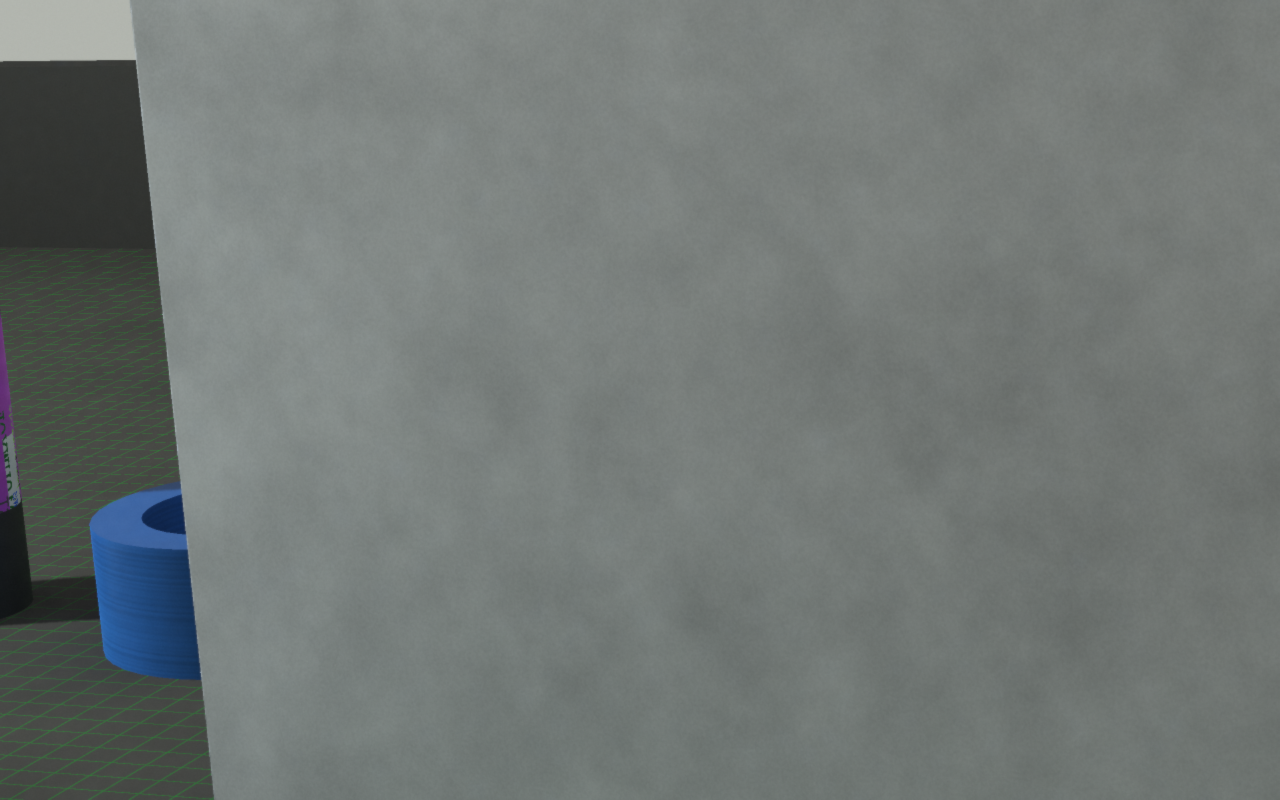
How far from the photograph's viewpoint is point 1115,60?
104.1 centimetres

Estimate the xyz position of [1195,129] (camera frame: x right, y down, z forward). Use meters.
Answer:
(0.134, -0.065, 1.032)

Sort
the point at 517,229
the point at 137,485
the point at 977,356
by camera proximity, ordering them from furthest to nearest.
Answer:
the point at 137,485 → the point at 517,229 → the point at 977,356

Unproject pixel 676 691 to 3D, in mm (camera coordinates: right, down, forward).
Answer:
(10, 80, 1166)

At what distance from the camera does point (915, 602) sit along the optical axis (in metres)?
1.112

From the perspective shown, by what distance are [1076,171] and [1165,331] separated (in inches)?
1.78

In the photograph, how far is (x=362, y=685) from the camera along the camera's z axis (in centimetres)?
123.3

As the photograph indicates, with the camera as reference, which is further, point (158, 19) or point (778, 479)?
point (158, 19)

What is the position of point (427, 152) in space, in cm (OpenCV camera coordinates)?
(-5.8, -6.8, 117.3)

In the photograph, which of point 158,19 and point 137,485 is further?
point 137,485

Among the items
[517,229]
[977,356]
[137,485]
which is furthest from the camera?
[137,485]

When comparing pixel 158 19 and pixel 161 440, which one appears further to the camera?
pixel 161 440

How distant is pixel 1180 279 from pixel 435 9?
23.3cm

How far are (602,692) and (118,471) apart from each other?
0.690m

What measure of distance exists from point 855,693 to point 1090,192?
0.160 m

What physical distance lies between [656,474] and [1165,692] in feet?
0.522

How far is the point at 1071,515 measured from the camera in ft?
3.538

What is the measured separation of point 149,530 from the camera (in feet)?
5.036

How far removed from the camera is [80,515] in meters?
1.765

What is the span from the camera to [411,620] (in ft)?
3.990

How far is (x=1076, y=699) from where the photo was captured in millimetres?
1090

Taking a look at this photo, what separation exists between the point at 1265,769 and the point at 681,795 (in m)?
0.183

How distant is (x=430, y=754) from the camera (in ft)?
4.015
